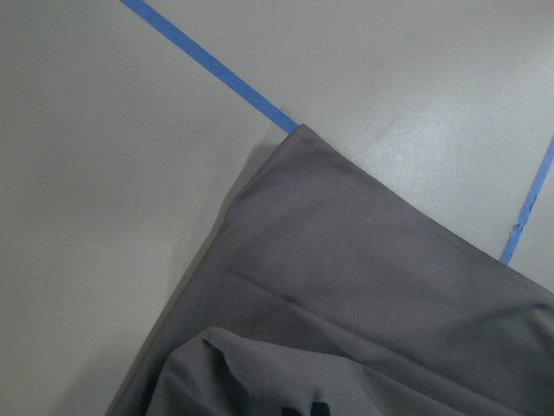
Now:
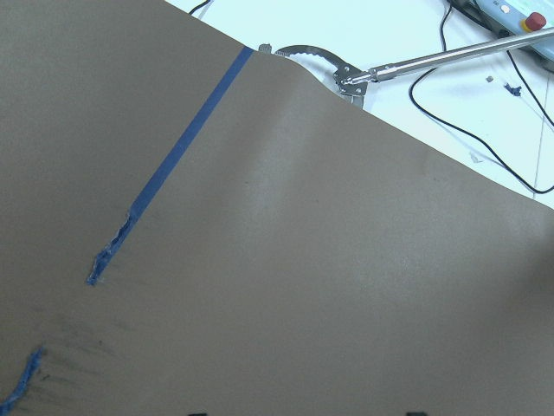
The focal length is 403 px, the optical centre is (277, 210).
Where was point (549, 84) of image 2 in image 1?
out of view
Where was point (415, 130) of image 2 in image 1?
out of view
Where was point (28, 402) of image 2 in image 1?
out of view
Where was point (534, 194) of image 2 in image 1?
out of view
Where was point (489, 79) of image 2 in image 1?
out of view
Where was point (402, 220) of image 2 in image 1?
out of view
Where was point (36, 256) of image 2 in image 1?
out of view
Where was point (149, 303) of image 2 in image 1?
out of view
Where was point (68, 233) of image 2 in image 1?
out of view
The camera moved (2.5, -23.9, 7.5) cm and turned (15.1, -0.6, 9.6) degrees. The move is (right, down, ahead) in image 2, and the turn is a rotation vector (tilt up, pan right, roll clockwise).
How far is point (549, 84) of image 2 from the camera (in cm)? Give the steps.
In image 1: out of view, so can't triangulate
Depth by eye ≈ 66.1 cm
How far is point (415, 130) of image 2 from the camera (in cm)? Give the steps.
In image 1: out of view, so can't triangulate
Depth by eye ≈ 54.6 cm
